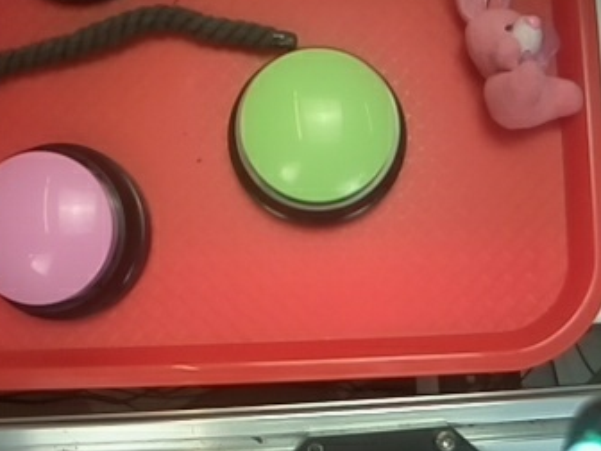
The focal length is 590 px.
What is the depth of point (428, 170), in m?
0.31
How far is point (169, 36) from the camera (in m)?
0.30
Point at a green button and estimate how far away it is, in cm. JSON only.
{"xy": [319, 129], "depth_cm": 28.2}
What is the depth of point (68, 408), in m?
0.30
